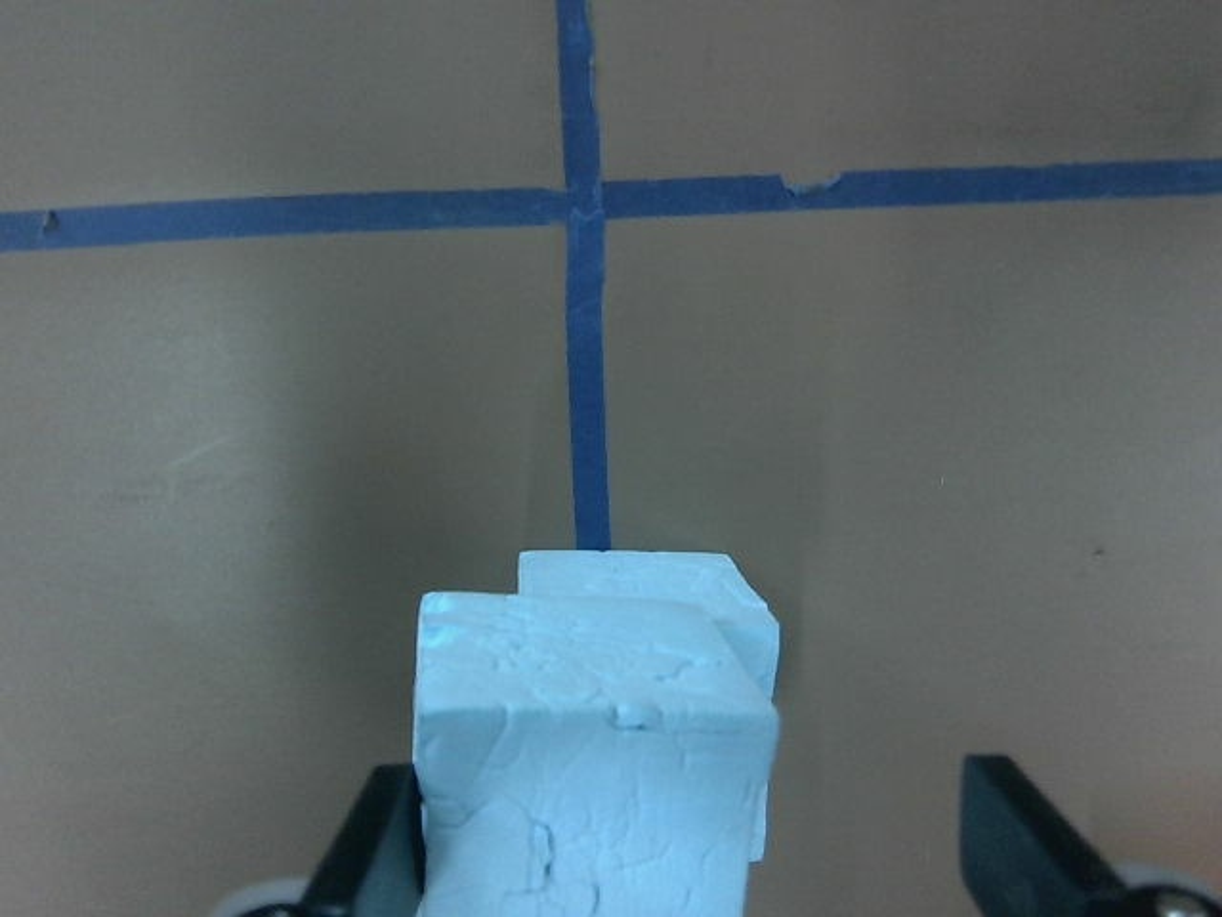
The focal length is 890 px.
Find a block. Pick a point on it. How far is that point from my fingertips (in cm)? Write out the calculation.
Where the fingertips would meet: at (684, 779), depth: about 16.0 cm
Block: at (596, 734), depth: about 14.7 cm
Forward = object depth - fingertip depth = 14.7 - 16.0 = -1.3 cm
Right of the fingertips: about -1.6 cm
Down from the fingertips: about -1.2 cm
Distance = sqrt(forward^2 + right^2 + down^2) = sqrt((-1.3)^2 + (-1.6)^2 + (-1.2)^2) = 2.4 cm
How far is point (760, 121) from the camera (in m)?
0.236
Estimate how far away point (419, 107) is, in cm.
22.9
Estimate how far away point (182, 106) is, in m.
0.225
